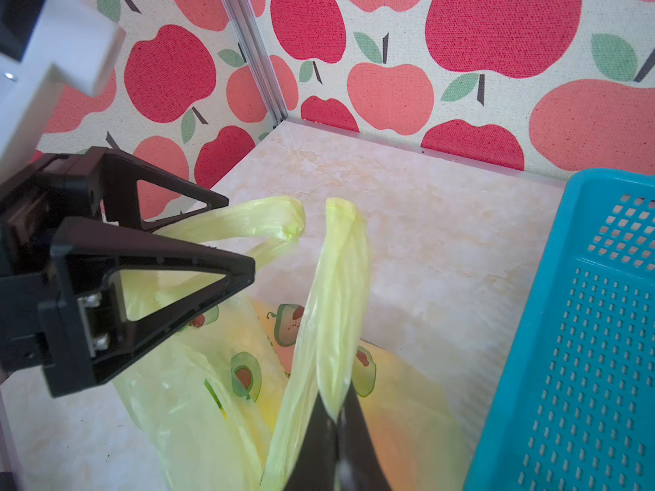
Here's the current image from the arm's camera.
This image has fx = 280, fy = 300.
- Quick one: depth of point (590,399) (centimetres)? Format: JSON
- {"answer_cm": 26.8}
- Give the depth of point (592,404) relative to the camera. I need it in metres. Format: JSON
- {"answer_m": 0.268}
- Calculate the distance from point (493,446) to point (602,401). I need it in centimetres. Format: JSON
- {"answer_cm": 17.0}
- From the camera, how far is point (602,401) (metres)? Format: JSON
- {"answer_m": 0.265}
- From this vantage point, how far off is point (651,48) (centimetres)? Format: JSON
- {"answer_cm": 29.4}
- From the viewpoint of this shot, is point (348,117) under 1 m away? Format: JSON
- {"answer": true}
